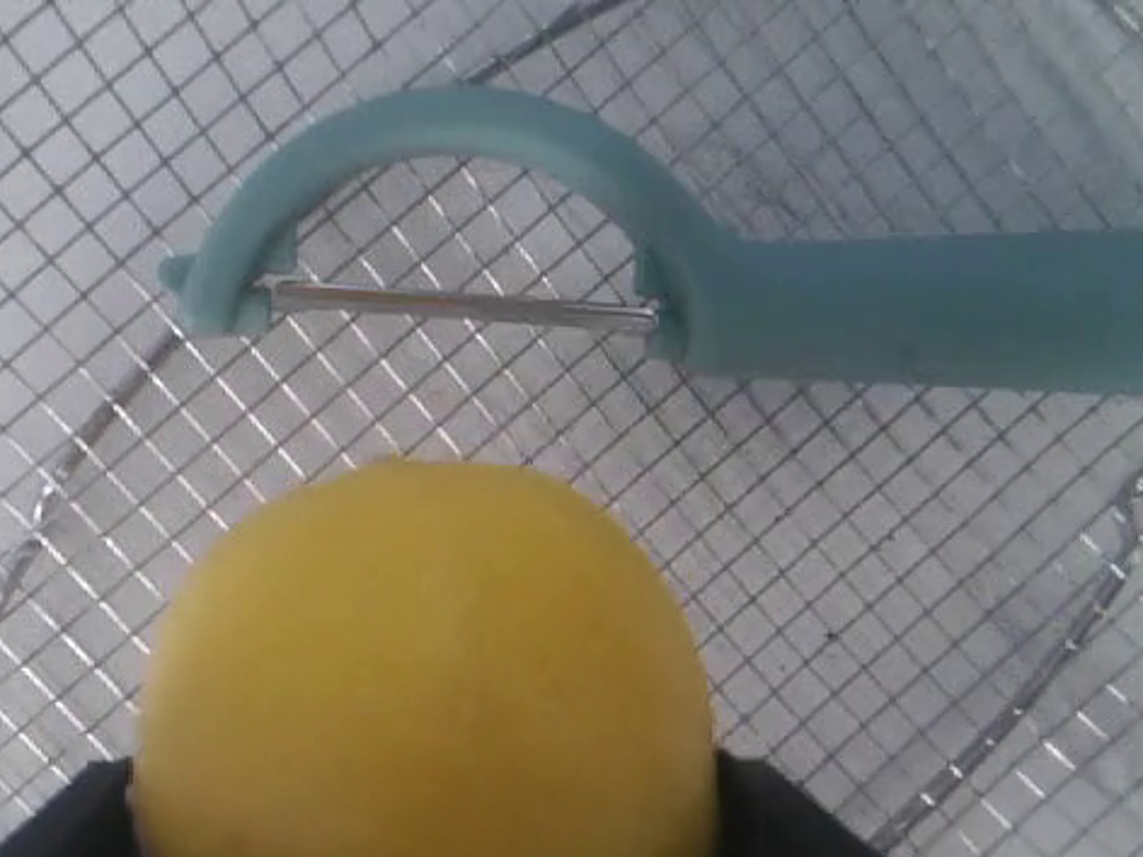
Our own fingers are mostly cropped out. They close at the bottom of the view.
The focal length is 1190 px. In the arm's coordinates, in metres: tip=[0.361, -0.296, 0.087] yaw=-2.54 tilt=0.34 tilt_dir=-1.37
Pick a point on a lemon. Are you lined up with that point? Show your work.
Lemon: pixel (429, 785)
Where the gripper would land: (429, 844)
Error right in the image ≈ -0.005 m
Error up in the image ≈ 0.013 m
Image right, in the arm's axes = (cos(yaw), sin(yaw)) = (cos(-2.54), sin(-2.54)) = (-0.824, -0.566)
Image up, in the arm's axes = (-sin(yaw), cos(yaw)) = (0.566, -0.824)
Move = error right × image right + error up × image up = -0.005 × (-0.824, -0.566) + 0.013 × (0.566, -0.824) = (0.011, -0.008) m
Goal = tip + move = (0.361, -0.296) + (0.011, -0.008) = (0.372, -0.304) m
Distance to move = √(0.011² + (-0.008)²) = 0.014 m
Lined up (within 0.02 m)? 0.014 < 0.02, so yes
